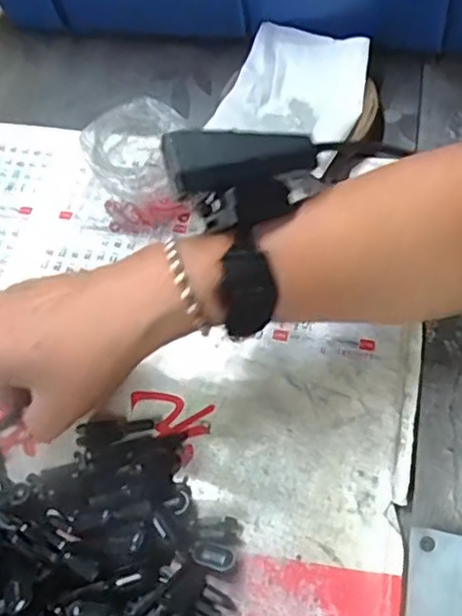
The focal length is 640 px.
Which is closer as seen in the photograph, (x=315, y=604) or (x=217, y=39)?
(x=315, y=604)

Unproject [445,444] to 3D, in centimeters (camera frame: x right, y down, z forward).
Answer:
(12.1, 7.7, 34.2)

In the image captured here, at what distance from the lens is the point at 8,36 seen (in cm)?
56.5

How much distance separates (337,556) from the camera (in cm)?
32.2

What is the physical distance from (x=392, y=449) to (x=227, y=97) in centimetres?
27.8

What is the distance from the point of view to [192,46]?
52.8 cm

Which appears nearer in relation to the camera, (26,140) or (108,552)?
(108,552)

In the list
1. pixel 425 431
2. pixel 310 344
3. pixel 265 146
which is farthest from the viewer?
pixel 310 344

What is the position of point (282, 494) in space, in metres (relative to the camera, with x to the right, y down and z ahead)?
(0.030, 0.103, 0.343)

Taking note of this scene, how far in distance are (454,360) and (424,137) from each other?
177 mm

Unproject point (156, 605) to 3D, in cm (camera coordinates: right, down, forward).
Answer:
(-3.5, 14.3, 30.4)

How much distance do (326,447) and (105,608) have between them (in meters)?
0.14

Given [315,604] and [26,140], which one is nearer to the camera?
[315,604]

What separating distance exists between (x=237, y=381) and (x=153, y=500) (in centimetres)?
8.5

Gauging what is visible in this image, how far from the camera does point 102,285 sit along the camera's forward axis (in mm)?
306

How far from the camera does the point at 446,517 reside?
0.32 m

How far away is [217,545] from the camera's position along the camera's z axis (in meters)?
0.33

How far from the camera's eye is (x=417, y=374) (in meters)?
0.36

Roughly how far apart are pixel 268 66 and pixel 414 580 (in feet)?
1.21

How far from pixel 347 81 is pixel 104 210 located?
0.20m

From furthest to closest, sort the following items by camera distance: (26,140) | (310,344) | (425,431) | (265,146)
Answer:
(26,140), (310,344), (425,431), (265,146)

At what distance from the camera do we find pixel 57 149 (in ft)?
1.62

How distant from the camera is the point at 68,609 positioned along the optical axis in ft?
1.02
